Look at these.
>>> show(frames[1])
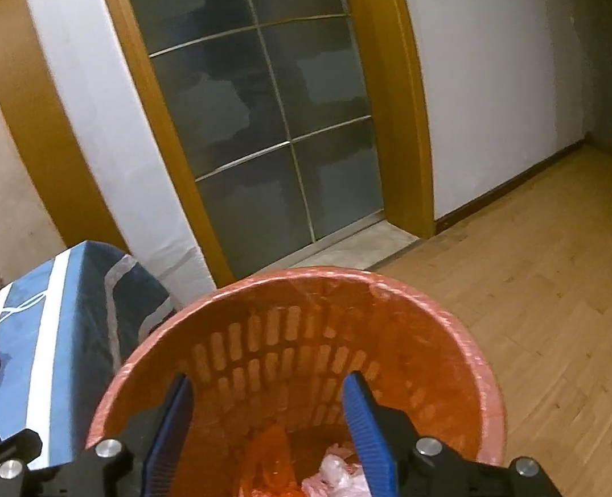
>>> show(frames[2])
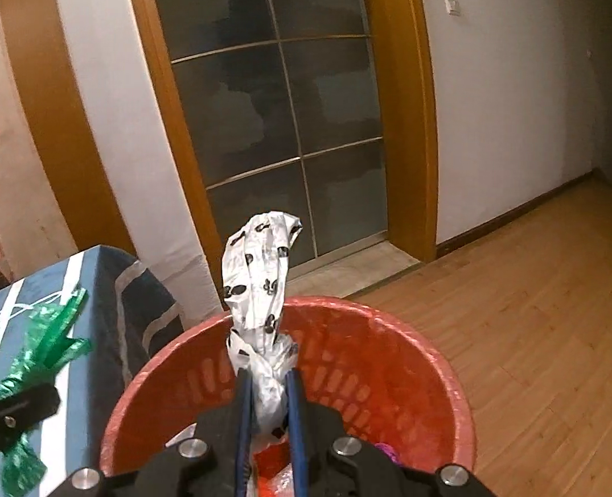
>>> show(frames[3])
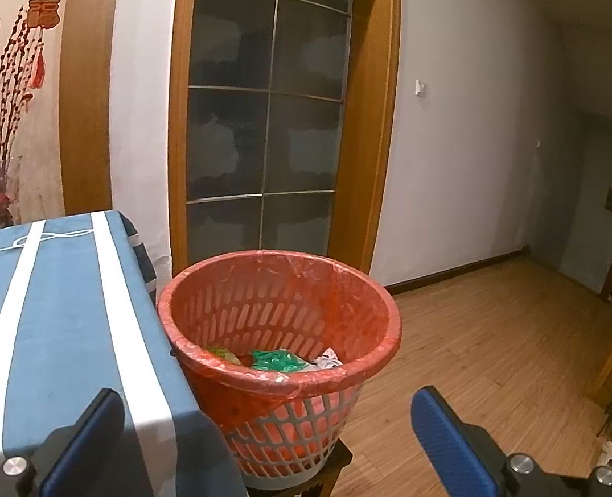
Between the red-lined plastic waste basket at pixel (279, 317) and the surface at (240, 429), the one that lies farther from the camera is the red-lined plastic waste basket at pixel (279, 317).
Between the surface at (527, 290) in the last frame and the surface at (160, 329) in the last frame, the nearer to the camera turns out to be the surface at (160, 329) in the last frame.
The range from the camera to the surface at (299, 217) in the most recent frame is 1.9m.
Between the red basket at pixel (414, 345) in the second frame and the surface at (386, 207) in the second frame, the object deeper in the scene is the surface at (386, 207) in the second frame.
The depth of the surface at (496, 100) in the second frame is 1.5m.
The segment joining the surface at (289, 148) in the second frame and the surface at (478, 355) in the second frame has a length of 1.1m.
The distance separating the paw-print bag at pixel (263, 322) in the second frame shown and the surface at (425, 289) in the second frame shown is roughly 1.5m.
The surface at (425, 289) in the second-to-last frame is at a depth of 1.5m.
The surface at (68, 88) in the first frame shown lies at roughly 0.7m from the camera.
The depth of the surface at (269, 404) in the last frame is 0.3m.
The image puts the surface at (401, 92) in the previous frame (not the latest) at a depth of 1.4m.
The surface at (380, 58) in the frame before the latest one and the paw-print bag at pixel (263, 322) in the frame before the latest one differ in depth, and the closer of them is the paw-print bag at pixel (263, 322) in the frame before the latest one.
